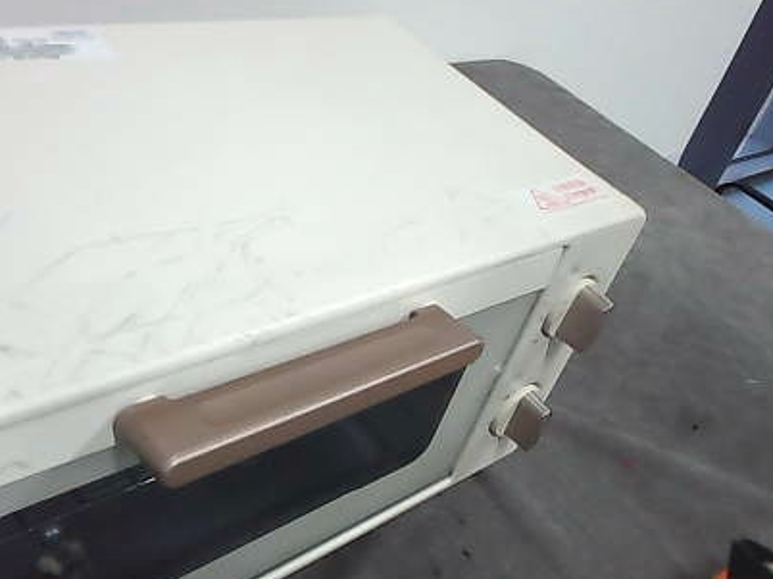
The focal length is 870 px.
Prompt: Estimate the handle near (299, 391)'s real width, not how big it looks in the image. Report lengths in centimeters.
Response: Approximately 2.5 centimeters.

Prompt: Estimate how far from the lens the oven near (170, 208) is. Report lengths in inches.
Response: It's 12.1 inches away.

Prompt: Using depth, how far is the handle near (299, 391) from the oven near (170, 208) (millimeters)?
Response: Somewhere around 86 millimeters.

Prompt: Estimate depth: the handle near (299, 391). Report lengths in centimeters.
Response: It's 27.7 centimeters away.

